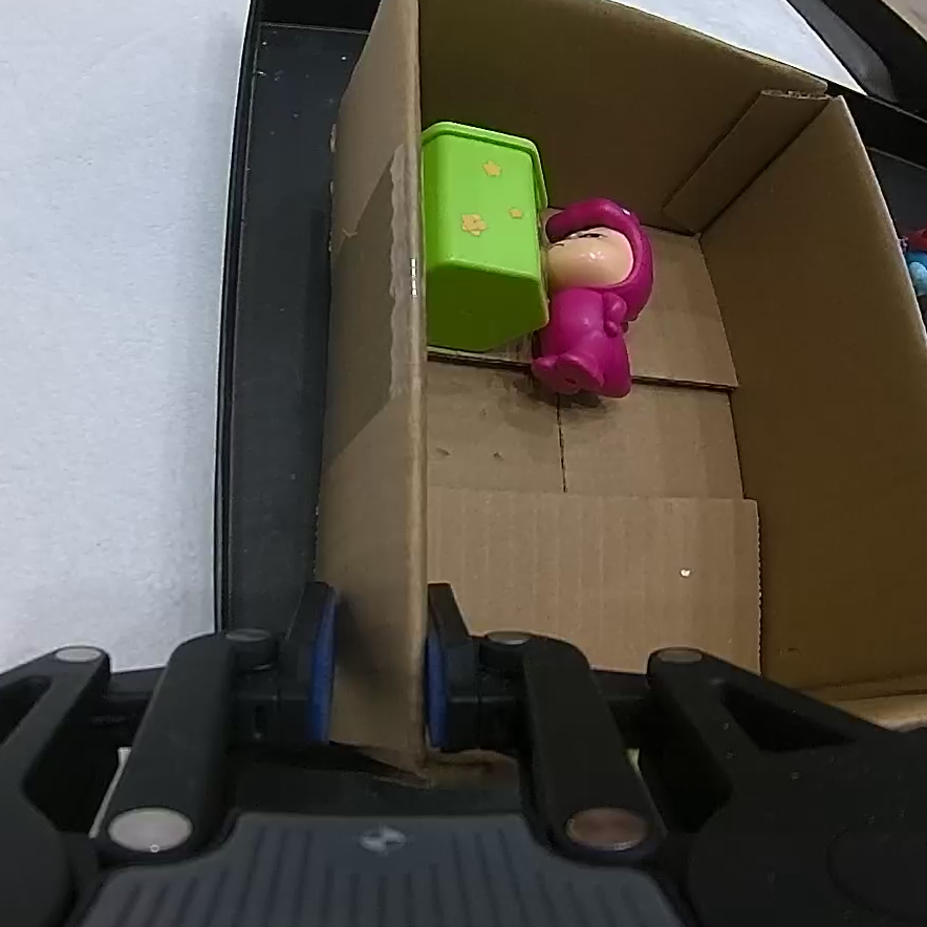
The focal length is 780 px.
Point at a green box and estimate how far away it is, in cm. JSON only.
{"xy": [483, 187], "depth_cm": 21.4}
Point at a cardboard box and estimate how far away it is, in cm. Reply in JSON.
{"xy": [763, 509], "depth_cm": 24.6}
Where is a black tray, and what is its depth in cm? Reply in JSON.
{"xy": [309, 16], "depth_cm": 29.9}
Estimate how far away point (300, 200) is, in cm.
26.9
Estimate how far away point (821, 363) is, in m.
0.225
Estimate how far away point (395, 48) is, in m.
0.180
